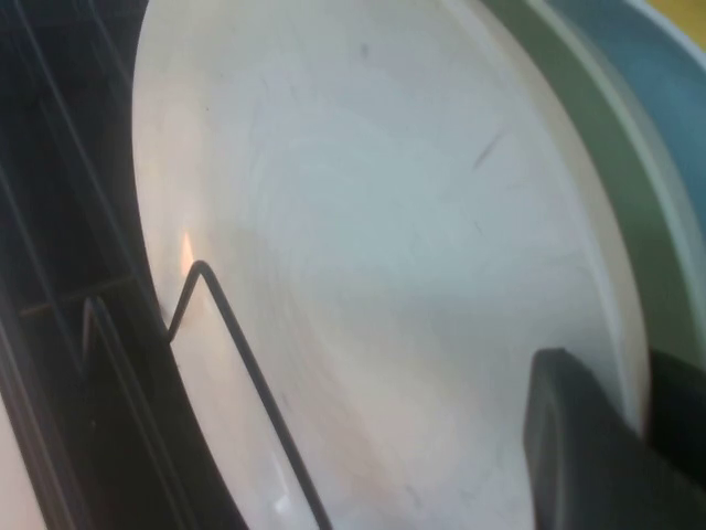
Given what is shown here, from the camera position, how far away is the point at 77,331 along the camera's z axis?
0.816ft

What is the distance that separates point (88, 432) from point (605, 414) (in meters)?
0.191

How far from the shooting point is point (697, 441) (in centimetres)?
9.5

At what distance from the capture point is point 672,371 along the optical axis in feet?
0.342

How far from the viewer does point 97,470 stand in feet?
0.744

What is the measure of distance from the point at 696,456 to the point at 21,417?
0.694 ft

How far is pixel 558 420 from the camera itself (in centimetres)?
9.0

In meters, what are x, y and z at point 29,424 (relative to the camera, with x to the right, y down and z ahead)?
(-0.107, 0.052, 0.230)

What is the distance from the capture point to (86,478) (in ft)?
0.737

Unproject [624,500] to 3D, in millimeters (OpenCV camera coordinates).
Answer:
(29, 24, 70)

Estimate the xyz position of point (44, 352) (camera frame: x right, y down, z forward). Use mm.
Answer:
(-107, 29, 241)

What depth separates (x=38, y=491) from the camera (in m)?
0.225

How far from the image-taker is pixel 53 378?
0.237 m

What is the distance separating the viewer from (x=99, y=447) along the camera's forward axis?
0.231 meters

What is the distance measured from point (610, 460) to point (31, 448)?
0.675 feet
